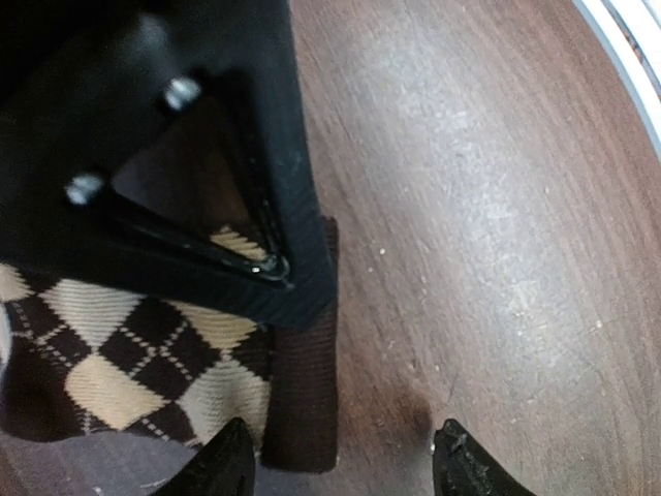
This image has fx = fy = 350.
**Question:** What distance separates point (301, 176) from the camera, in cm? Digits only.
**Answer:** 6.7

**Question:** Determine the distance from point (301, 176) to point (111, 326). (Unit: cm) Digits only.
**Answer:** 9.2

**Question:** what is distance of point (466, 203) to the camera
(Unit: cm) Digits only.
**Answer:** 9.9

